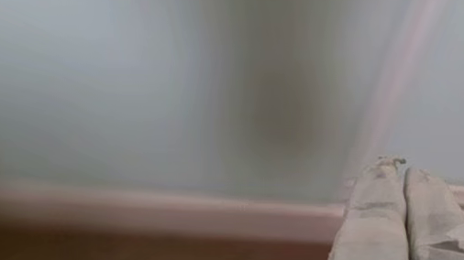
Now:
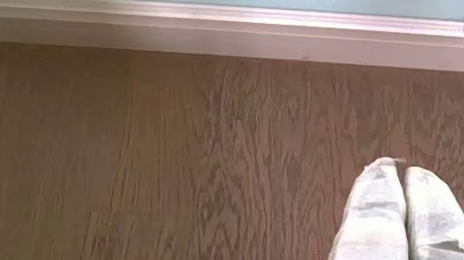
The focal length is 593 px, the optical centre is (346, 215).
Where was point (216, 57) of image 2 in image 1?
[83, 228]
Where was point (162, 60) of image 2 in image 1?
[22, 232]
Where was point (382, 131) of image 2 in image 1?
out of view
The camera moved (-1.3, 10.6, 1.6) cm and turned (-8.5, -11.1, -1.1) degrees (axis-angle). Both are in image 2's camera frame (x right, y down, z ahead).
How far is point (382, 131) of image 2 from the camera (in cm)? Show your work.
In image 1: out of view, so can't triangulate
Depth ≈ 75.5 cm
